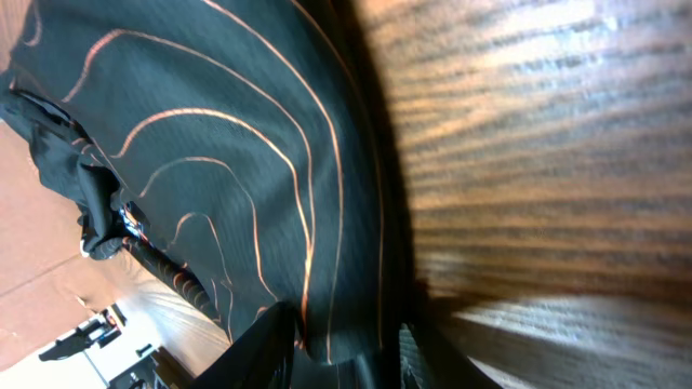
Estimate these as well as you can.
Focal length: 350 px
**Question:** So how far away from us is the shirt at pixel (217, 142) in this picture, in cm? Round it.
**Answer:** 9 centimetres

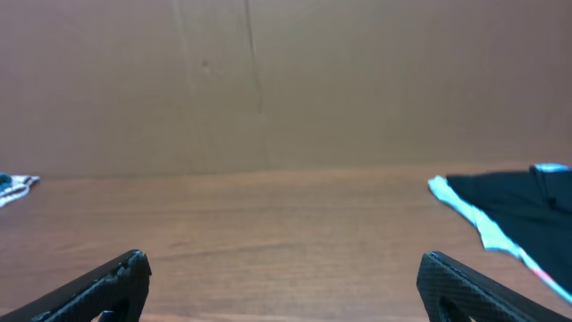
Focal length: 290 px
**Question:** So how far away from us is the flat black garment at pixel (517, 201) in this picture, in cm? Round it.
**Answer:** 41 centimetres

